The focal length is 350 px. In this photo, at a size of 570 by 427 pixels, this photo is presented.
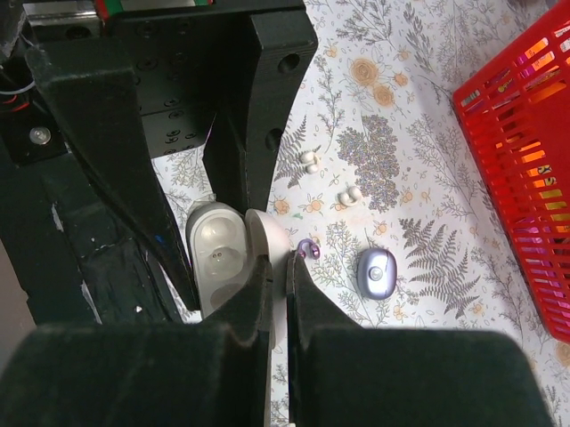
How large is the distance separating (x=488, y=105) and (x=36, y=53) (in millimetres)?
486

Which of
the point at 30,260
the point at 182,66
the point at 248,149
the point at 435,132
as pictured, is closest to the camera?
the point at 182,66

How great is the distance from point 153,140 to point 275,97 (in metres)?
0.068

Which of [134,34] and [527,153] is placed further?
[527,153]

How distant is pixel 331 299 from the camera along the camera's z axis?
430mm

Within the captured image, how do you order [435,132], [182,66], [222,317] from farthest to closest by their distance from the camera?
[435,132] > [182,66] > [222,317]

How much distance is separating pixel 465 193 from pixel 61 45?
512mm

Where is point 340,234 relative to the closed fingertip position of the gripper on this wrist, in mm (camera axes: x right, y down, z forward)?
(71, 2, 292)

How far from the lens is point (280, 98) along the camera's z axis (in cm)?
12.4

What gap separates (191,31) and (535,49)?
412 mm

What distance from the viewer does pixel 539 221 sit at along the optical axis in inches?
16.98

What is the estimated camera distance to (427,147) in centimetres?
48.5

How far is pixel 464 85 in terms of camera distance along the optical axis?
0.464 m

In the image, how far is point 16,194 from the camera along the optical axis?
1.188ft

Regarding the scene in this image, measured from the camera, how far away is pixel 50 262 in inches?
14.30

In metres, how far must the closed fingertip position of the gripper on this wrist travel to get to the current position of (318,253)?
0.276

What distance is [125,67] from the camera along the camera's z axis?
86 millimetres

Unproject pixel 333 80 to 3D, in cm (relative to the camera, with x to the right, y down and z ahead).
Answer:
(6.4, -18.1, 46.1)

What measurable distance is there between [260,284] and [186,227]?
0.182 feet

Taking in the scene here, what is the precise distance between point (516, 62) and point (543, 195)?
0.158 metres

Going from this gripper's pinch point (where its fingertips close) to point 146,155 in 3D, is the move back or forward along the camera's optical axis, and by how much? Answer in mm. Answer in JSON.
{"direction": "back", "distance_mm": 35}

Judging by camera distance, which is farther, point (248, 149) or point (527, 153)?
point (527, 153)

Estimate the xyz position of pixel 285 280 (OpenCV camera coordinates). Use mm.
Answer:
(0, 20, 111)

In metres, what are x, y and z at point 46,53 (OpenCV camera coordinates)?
(-0.055, -0.038, 0.080)

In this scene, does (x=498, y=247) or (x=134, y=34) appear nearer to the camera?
(x=134, y=34)

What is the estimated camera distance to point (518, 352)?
33mm

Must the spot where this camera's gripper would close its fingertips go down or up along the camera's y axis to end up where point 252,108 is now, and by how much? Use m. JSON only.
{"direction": "up", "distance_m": 0.057}
